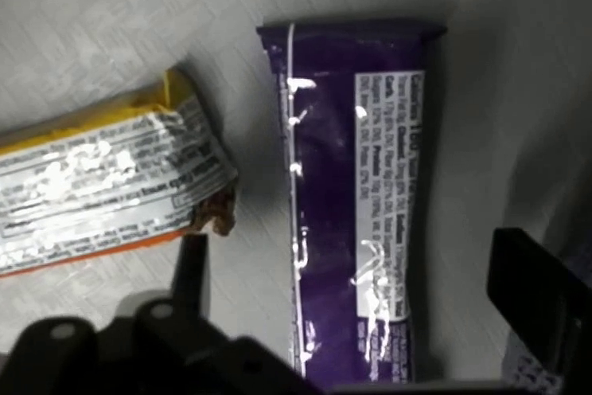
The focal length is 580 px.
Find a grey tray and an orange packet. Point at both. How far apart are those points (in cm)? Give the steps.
Grey tray: pixel (6, 16), depth ~ 17.3 cm
Orange packet: pixel (46, 187), depth ~ 16.1 cm
Offset in the image plane ~ 5.3 cm
Depth offset = 17.3 - 16.1 = 1.2 cm
Total distance = sqrt(offset in the image plane**2 + depth offset**2) = sqrt(5.3**2 + 1.2**2) = 5.4 cm
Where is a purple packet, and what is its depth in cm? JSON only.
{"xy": [348, 190], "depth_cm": 16.1}
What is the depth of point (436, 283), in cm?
18.9
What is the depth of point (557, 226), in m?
0.178
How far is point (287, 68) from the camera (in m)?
0.155
